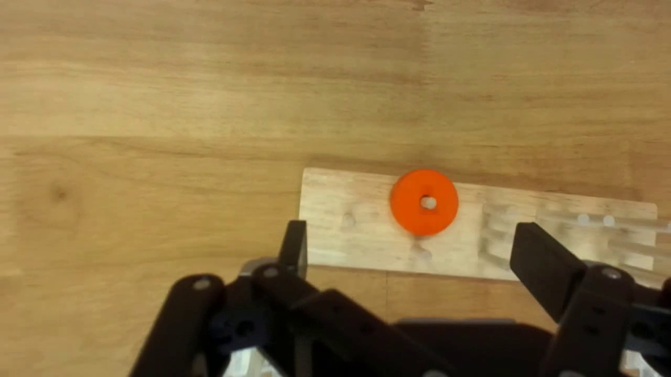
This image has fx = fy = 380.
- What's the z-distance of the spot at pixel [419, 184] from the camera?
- Its depth is about 209 millimeters.
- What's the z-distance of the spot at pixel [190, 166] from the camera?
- Its depth is about 215 millimeters.
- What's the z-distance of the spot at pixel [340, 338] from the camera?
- Its depth is about 82 millimeters.
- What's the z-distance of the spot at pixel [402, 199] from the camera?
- Its depth is about 208 millimeters.
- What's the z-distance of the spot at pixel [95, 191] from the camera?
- Its depth is about 210 millimeters.
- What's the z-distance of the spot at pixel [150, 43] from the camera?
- Its depth is about 213 millimeters.
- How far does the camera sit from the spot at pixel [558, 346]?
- I'd say 77 millimeters.
